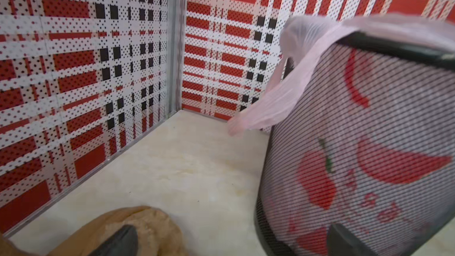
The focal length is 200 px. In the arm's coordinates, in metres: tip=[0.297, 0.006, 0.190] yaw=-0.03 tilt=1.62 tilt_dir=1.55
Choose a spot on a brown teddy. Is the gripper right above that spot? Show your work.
Brown teddy: at (146, 237)
Spot straight below the gripper: below the picture
Offset right in the picture ~ -0.057 m
Offset up in the picture ~ 0.049 m
Picture right, in the arm's axes = (cos(yaw), sin(yaw)) = (cos(-0.03), sin(-0.03)) = (1.000, -0.030)
Picture up, in the arm's axes = (-sin(yaw), cos(yaw)) = (0.030, 1.000)
Move = offset right * picture right + offset up * picture up = -0.057 * (1.000, -0.030) + 0.049 * (0.030, 1.000) = (-0.056, 0.051) m
Target = tip + move = (0.297, 0.006) + (-0.056, 0.051) = (0.241, 0.057) m
Length of the move = sqrt((-0.056)**2 + 0.051**2) = 0.076 m
Lined up (within 0.02 m)? 0.076 >= 0.02, so no
